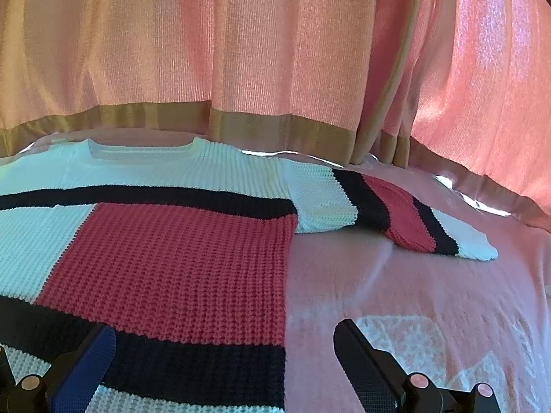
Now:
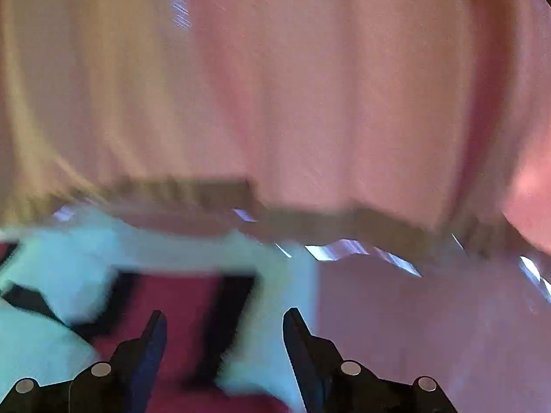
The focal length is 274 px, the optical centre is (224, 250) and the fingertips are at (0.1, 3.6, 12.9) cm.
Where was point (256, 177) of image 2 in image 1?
[211, 96]
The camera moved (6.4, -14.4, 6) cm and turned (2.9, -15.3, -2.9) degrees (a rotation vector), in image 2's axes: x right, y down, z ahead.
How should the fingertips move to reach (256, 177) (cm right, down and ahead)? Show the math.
In image 1: (211, 96)
Lens distortion: too large to triangulate
Depth: about 33.9 cm
Right of the camera: about 4.1 cm
Down from the camera: about -9.3 cm
Offset = (right, down, depth) - fingertips = (4.1, -9.3, 33.9) - (0.1, 3.6, 12.9) = (4.0, -12.9, 21.0) cm
Would the fingertips close on that exact spot? no
